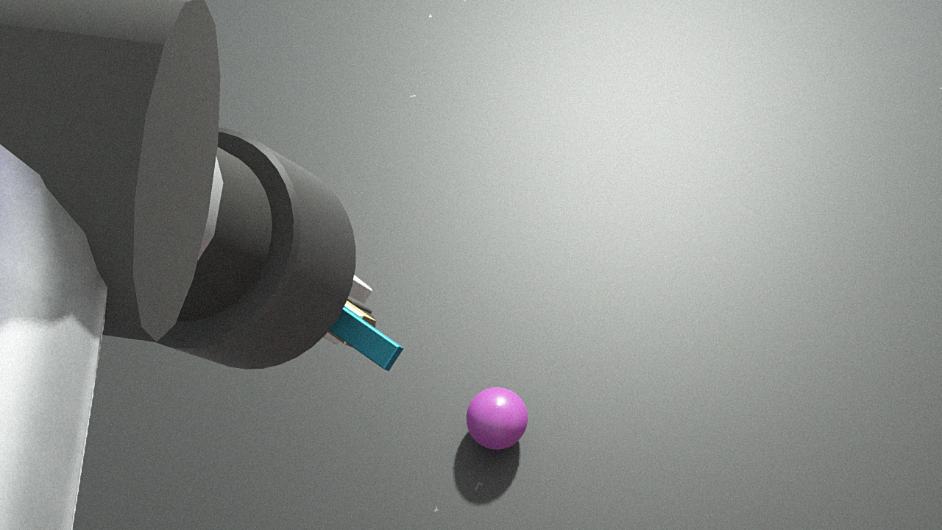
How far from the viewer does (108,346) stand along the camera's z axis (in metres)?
0.92

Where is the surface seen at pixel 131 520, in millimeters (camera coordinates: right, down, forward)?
(-155, 117, 879)

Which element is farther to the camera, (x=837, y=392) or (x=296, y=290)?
(x=837, y=392)

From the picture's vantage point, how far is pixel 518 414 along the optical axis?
0.88 meters

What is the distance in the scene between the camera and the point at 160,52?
20.17 inches

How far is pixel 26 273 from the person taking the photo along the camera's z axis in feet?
1.59

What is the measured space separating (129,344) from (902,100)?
0.41 metres

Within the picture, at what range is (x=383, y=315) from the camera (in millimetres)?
926

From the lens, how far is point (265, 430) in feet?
2.95

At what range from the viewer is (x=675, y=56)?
3.259ft

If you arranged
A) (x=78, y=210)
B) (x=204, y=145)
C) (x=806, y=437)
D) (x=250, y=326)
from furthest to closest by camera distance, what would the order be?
1. (x=806, y=437)
2. (x=250, y=326)
3. (x=204, y=145)
4. (x=78, y=210)

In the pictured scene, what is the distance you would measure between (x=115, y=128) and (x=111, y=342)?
1.405 ft

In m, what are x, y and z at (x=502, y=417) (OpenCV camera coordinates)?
(0.014, 0.069, 0.873)

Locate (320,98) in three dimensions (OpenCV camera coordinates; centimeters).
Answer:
(-7.7, -8.5, 98.1)

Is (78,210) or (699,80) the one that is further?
(699,80)

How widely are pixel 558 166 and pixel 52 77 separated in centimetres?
48.0

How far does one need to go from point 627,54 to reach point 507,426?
227mm

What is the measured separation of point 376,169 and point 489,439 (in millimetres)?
163

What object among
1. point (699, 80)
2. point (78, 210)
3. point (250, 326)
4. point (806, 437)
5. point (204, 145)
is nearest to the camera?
point (78, 210)

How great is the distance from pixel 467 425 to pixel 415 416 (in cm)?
3.1

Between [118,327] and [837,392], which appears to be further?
[837,392]

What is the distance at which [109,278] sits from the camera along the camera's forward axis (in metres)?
0.52

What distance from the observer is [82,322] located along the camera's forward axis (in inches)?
19.56
